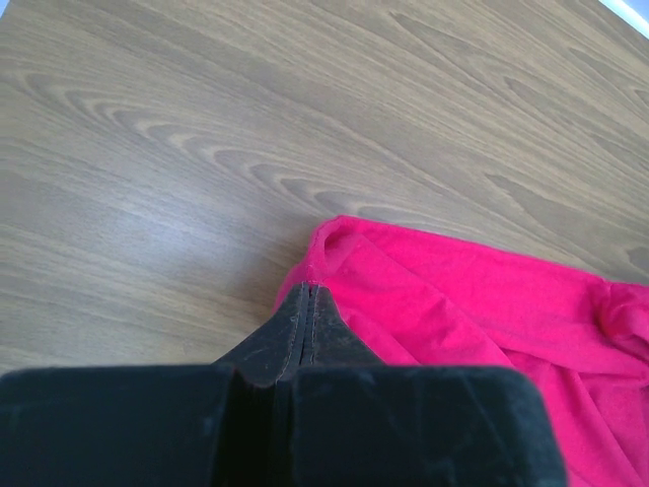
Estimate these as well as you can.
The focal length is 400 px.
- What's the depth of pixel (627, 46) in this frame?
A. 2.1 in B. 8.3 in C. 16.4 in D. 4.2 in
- C. 16.4 in
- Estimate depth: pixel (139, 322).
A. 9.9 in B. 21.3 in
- A. 9.9 in
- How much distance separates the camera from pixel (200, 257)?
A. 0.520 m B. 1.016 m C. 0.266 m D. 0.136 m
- C. 0.266 m
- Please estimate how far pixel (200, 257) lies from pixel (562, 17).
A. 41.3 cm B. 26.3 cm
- A. 41.3 cm
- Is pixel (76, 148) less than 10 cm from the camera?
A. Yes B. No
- B. No
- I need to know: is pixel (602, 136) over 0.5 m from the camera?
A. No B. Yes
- A. No
